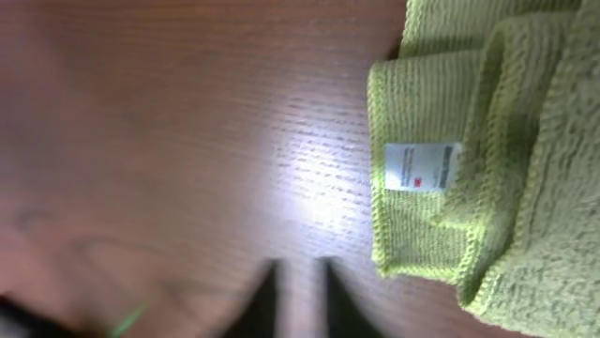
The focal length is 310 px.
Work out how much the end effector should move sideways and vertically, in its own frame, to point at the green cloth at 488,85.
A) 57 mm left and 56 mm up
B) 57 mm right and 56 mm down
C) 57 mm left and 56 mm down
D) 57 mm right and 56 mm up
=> D)
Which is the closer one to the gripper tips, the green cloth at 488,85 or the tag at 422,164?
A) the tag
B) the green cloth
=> A)
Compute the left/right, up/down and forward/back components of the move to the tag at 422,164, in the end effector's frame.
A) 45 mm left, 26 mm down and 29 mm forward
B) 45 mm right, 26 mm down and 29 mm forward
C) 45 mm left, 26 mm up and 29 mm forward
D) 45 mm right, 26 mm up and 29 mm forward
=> D)
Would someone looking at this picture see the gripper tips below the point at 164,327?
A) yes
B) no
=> B)
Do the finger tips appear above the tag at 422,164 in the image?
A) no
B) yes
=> A)
